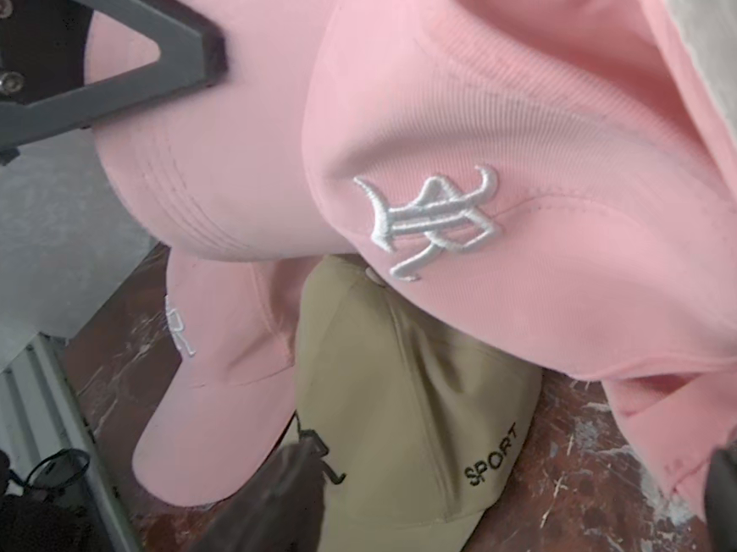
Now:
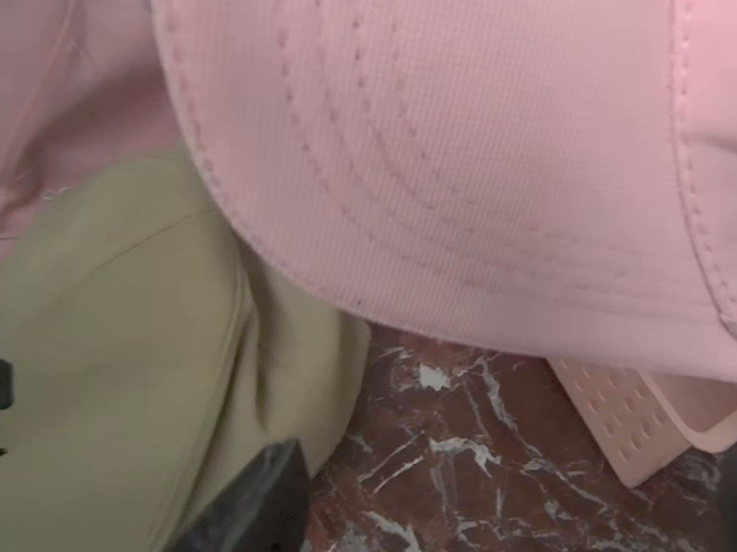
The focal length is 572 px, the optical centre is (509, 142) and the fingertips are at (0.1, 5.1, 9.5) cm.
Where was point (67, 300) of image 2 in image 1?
[315, 381]
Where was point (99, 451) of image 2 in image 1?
[382, 452]
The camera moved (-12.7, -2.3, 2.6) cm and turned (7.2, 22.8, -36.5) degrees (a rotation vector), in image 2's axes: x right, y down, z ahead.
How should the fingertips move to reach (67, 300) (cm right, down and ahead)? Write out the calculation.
Match in image 1: (315, 381)
Lens distortion: small, but non-square pixels can throw off triangulation
Depth ≈ 22.3 cm
Right of the camera ≈ -17.3 cm
Down from the camera ≈ 5.8 cm
Offset = (right, down, depth) − fingertips = (-17.3, 5.8, 22.3) − (0.1, 5.1, 9.5) = (-17.4, 0.7, 12.8) cm
Would the fingertips close on that exact spot? no
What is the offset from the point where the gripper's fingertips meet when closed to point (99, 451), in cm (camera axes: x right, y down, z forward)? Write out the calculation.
Match in image 1: (382, 452)
Lens distortion: small, but non-square pixels can throw off triangulation
Depth ≈ 22.2 cm
Right of the camera ≈ -15.9 cm
Down from the camera ≈ 11.2 cm
Offset = (right, down, depth) − fingertips = (-15.9, 11.2, 22.2) − (0.1, 5.1, 9.5) = (-16.0, 6.1, 12.7) cm
Would the fingertips close on that exact spot? no
